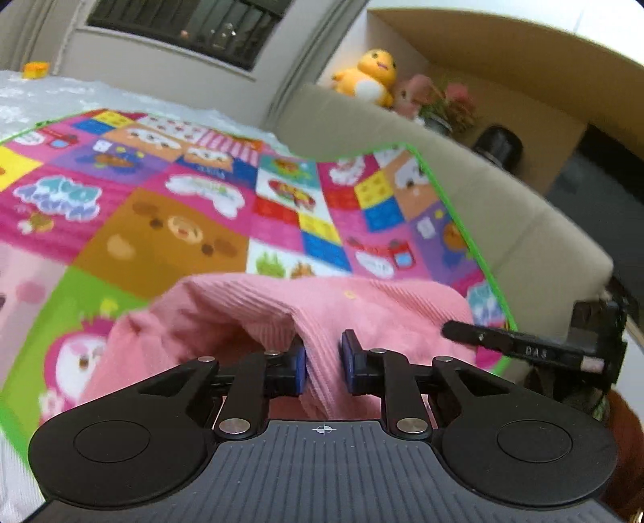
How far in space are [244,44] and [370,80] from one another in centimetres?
124.4

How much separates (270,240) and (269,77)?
1.993 metres

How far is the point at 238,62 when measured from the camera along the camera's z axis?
5.905ft

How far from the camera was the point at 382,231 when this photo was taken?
718 millimetres

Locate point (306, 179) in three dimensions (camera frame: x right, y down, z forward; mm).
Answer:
(-53, -262, 882)

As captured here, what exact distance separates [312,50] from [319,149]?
1288 mm

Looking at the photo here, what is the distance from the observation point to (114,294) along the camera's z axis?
228mm

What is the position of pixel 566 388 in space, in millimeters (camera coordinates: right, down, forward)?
(240, 121, 208)

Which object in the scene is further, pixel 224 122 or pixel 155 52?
pixel 155 52

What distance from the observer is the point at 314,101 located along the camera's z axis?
1.183 m

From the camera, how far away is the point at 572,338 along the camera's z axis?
0.242 metres

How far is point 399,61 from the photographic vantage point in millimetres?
1358

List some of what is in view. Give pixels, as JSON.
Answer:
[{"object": "pink ribbed cardigan", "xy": [374, 306]}]

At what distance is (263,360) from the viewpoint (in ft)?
0.303

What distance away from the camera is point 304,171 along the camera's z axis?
923mm

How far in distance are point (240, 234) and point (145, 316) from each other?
269 mm

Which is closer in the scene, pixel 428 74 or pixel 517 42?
pixel 517 42

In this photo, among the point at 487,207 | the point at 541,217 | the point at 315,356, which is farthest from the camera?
the point at 487,207
